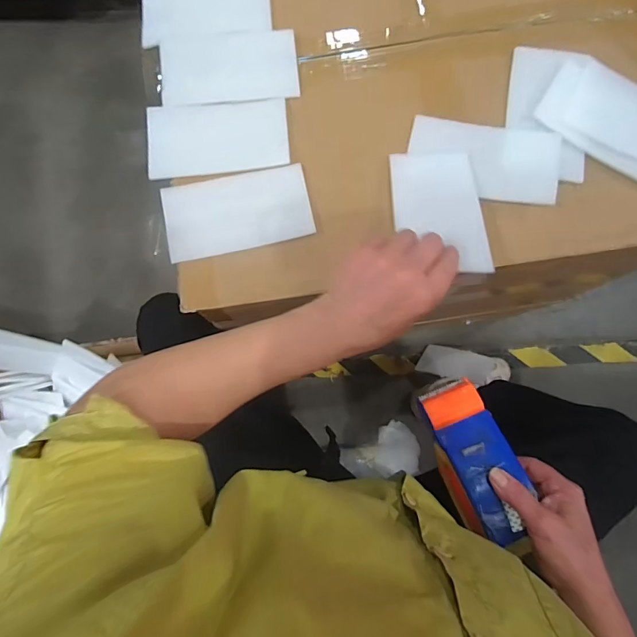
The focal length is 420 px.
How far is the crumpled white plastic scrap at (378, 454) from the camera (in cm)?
62.7
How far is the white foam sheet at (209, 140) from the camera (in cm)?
42.9
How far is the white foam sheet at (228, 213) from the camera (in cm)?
40.8
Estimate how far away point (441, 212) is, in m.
0.38
